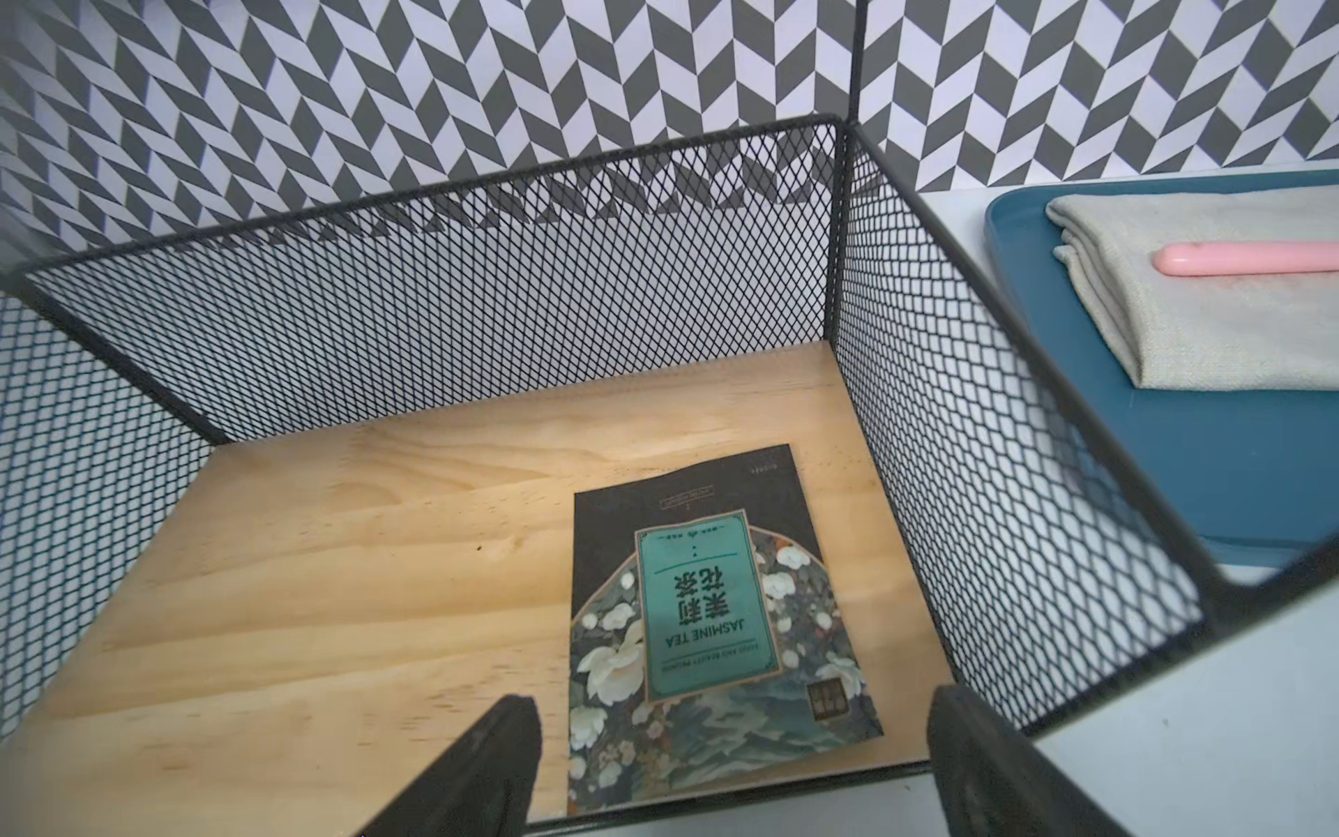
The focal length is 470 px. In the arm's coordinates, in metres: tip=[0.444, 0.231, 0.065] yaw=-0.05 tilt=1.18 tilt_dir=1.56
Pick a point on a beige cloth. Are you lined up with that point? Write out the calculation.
Beige cloth: at (1215, 333)
Where the gripper would land, going straight down: (716, 749)
Gap right in the picture ≈ 0.213 m
Gap up in the picture ≈ 0.136 m
Picture right, in the arm's axes = (cos(yaw), sin(yaw)) = (cos(-0.05), sin(-0.05)) = (0.999, -0.050)
Picture up, in the arm's axes = (-sin(yaw), cos(yaw)) = (0.050, 0.999)
Move = gap right × picture right + gap up × picture up = 0.213 × (0.999, -0.050) + 0.136 × (0.050, 0.999) = (0.220, 0.125) m
Goal = tip + move = (0.444, 0.231) + (0.220, 0.125) = (0.664, 0.356) m
Distance to move = √(0.220² + 0.125²) = 0.253 m
Lined up (within 0.02 m)? 0.253 ≥ 0.02, so no
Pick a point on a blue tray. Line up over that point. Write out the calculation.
Blue tray: at (1238, 455)
Where the gripper would land, going straight down: (716, 749)
Gap right in the picture ≈ 0.193 m
Gap up in the picture ≈ 0.084 m
Picture right, in the arm's axes = (cos(yaw), sin(yaw)) = (cos(-0.05), sin(-0.05)) = (0.999, -0.050)
Picture up, in the arm's axes = (-sin(yaw), cos(yaw)) = (0.050, 0.999)
Move = gap right × picture right + gap up × picture up = 0.193 × (0.999, -0.050) + 0.084 × (0.050, 0.999) = (0.197, 0.074) m
Goal = tip + move = (0.444, 0.231) + (0.197, 0.074) = (0.641, 0.305) m
Distance to move = √(0.197² + 0.074²) = 0.210 m
Already lined up (within 0.02 m)? 0.210 ≥ 0.02, so no
